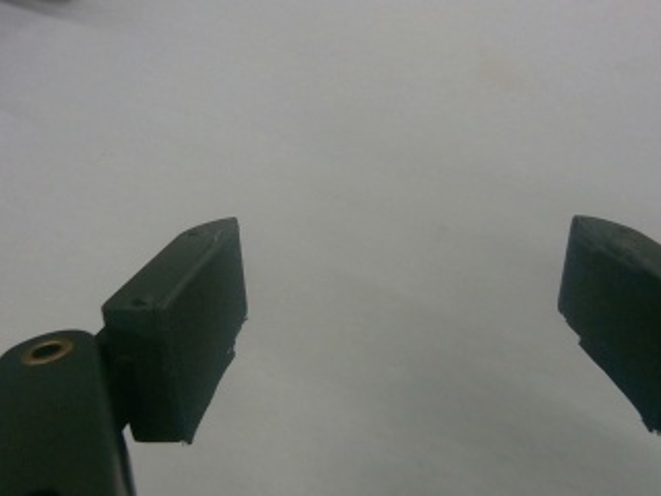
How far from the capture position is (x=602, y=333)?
0.09 m

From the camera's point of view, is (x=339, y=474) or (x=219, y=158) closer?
(x=339, y=474)

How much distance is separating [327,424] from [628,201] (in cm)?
14.2

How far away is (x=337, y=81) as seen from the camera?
222 mm

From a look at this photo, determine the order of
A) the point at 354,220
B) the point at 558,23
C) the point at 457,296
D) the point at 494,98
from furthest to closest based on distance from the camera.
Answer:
the point at 558,23, the point at 494,98, the point at 354,220, the point at 457,296

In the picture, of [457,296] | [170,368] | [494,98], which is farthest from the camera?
[494,98]

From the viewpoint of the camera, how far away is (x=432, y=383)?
143 mm

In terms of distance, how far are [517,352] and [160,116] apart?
0.19 m

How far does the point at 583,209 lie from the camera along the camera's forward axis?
0.17 meters

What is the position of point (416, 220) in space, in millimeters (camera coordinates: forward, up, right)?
(176, 11, 34)

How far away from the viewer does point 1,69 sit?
262 millimetres

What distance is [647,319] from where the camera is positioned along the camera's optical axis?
0.07m

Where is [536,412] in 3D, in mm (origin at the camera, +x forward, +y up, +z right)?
(134, -51, 64)

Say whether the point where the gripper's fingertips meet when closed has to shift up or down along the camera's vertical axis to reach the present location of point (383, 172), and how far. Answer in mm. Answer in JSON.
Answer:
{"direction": "up", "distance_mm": 39}

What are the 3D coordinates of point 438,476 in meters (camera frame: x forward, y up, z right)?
(0.130, -0.067, 0.032)

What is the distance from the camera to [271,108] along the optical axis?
0.22 m

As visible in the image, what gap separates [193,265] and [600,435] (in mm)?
127

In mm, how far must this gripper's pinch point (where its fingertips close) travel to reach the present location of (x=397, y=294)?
51

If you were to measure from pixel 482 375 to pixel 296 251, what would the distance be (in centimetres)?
8.1

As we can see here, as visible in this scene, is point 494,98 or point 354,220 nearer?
point 354,220

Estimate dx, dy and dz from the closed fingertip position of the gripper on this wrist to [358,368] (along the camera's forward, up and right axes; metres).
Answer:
(0.038, -0.034, -0.010)

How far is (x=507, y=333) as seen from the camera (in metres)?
0.15

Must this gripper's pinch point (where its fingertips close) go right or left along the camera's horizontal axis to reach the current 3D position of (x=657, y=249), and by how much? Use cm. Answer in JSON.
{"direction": "right", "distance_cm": 4.3}

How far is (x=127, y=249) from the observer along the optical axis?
188mm

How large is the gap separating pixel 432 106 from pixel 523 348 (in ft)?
0.39

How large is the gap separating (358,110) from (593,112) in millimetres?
107
